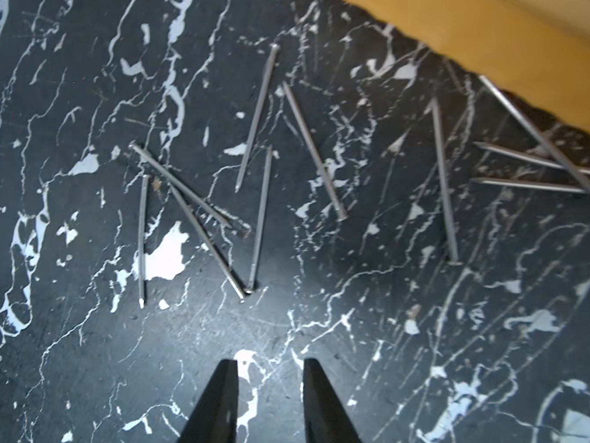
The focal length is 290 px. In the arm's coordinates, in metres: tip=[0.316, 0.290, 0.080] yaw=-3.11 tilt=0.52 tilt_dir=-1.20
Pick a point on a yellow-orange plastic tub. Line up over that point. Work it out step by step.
Yellow-orange plastic tub: pixel (542, 44)
Spot straight below the gripper: (294, 309)
Gap right in the picture ≈ 0.085 m
Gap up in the picture ≈ 0.099 m
Picture right, in the arm's axes = (cos(yaw), sin(yaw)) = (cos(-3.11), sin(-3.11)) = (-1.000, -0.032)
Picture up, in the arm's axes = (-sin(yaw), cos(yaw)) = (0.032, -1.000)
Move = gap right × picture right + gap up × picture up = 0.085 × (-1.000, -0.032) + 0.099 × (0.032, -1.000) = (-0.082, -0.102) m
Target = tip + move = (0.316, 0.290) + (-0.082, -0.102) = (0.234, 0.188) m
Distance to move = √((-0.082)² + (-0.102)²) = 0.131 m
Lined up before the move (within 0.02 m)? 0.131 ≥ 0.02, so no
